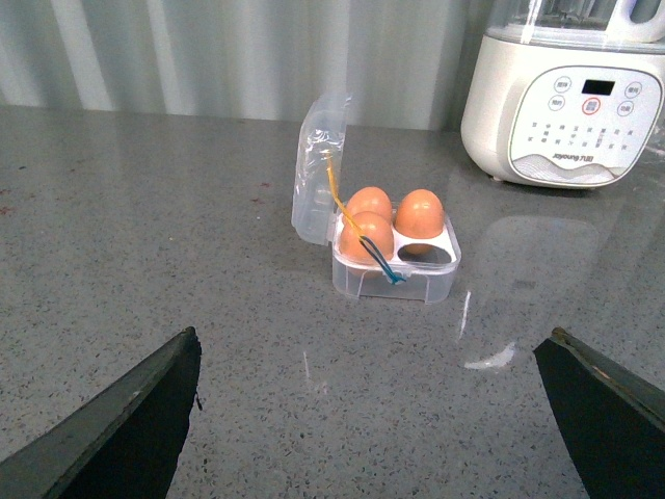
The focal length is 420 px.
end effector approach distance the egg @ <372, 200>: 0.245 m
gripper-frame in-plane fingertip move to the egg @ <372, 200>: Right: 0.025 m and down: 0.063 m
